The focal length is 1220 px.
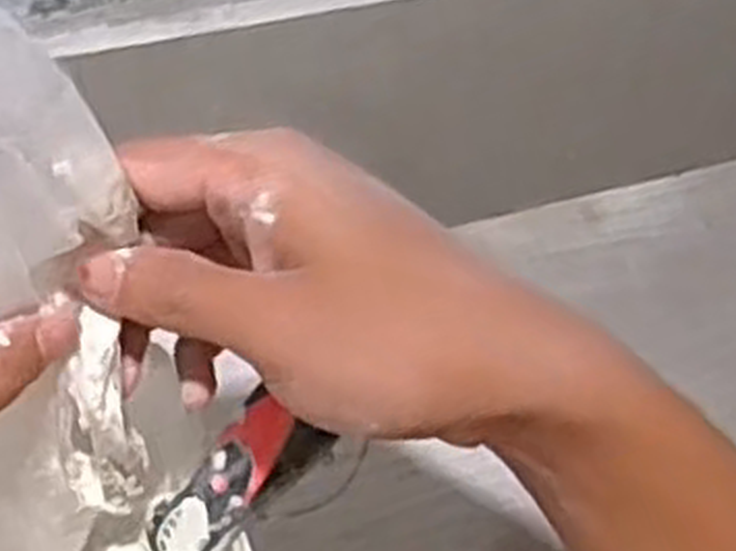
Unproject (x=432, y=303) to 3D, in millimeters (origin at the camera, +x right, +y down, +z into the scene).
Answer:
(16, 7, 319)

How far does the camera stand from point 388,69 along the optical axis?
99.0 cm

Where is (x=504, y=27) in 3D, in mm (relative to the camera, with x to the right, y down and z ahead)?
(106, -196, 958)

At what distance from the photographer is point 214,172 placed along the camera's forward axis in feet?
1.080

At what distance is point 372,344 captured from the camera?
0.319 meters

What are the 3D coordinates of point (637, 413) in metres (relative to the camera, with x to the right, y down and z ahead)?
(0.070, 0.036, 0.330)

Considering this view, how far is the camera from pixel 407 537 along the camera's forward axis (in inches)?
19.74

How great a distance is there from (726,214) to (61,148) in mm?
441

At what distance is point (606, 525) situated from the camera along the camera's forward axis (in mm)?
347

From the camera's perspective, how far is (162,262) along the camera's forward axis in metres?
0.336

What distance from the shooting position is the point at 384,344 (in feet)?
1.046

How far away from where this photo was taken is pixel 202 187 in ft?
1.091

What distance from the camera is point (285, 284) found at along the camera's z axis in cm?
32.2

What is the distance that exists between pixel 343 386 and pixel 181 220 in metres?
0.076
